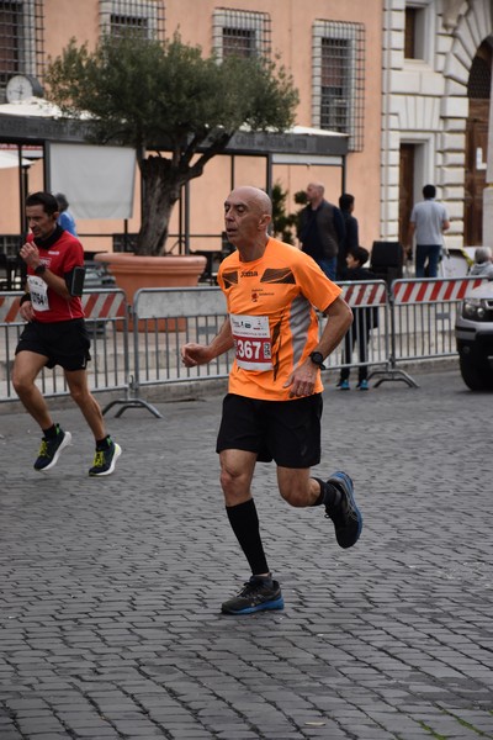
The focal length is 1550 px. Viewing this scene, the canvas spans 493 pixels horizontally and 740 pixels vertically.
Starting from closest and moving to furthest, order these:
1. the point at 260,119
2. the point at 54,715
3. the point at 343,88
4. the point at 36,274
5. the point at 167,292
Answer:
the point at 54,715 → the point at 36,274 → the point at 167,292 → the point at 260,119 → the point at 343,88

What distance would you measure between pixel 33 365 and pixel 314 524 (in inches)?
96.7

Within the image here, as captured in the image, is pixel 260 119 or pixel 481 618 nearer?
pixel 481 618

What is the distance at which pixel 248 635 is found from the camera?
6.05 m

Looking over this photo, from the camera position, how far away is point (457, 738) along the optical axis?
4723mm

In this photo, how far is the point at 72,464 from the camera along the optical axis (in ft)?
35.2

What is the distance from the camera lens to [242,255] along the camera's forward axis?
21.7 feet

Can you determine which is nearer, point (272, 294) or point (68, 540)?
point (272, 294)

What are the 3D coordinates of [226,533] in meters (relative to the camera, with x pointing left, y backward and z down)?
(0.11, -8.16, 0.86)

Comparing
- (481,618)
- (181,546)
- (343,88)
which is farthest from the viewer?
(343,88)

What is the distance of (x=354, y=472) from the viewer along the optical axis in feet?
33.6

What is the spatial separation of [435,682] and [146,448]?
6.35 m

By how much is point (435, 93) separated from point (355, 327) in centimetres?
1866

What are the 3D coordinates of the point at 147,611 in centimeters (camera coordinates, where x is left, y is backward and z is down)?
(41, -641, 100)

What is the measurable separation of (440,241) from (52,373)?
37.3 ft

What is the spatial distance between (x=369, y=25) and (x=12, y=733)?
94.4ft

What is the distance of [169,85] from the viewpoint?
776 inches

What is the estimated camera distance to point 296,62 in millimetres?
30578

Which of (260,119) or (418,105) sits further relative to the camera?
(418,105)

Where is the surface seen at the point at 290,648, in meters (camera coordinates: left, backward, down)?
(-0.16, -5.82, 1.05)

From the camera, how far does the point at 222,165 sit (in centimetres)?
2939

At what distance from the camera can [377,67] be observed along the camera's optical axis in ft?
106

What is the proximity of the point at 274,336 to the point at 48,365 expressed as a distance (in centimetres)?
381
